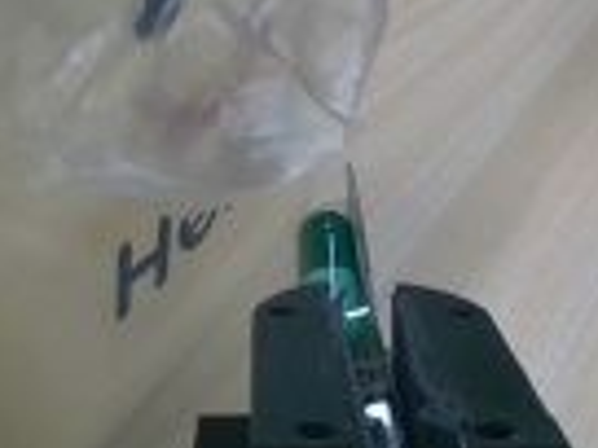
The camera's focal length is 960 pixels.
[INFO] estimated depth of the surface at (270,50) (m): 0.178
[INFO] estimated depth of the surface at (169,248) (m): 0.203
[INFO] estimated depth of the surface at (441,177) (m): 0.292
